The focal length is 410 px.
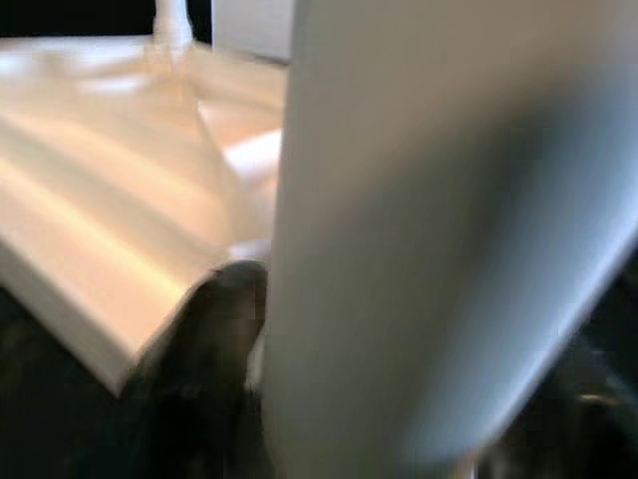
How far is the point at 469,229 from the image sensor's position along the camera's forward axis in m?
0.048

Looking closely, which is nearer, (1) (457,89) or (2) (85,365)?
(1) (457,89)

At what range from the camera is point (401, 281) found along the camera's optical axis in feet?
0.172

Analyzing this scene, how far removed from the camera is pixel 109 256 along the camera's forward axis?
14.6 centimetres

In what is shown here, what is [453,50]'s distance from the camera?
0.136 feet

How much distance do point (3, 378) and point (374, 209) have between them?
0.144 meters

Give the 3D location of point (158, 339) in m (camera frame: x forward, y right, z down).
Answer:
(0.063, -0.025, 0.017)

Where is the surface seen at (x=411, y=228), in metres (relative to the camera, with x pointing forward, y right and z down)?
(0.049, 0.011, -0.001)

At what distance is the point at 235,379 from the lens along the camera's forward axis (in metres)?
0.061

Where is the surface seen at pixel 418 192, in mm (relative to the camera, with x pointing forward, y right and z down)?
(47, 12, -5)

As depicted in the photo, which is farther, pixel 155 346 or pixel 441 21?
pixel 155 346

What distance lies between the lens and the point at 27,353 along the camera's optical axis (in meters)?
0.139

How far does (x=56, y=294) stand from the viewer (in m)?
0.137

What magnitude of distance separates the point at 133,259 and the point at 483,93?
0.135 meters

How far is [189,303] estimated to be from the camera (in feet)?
0.226

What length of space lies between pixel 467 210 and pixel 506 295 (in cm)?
1.4

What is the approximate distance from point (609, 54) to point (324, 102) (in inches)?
1.17

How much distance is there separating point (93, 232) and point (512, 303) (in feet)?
0.509

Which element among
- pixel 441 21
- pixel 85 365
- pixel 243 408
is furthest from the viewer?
pixel 85 365

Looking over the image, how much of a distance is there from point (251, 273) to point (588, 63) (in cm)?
6.1

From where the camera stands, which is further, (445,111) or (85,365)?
(85,365)

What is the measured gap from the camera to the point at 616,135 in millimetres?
44

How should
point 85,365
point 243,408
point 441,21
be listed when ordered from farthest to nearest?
point 85,365, point 243,408, point 441,21
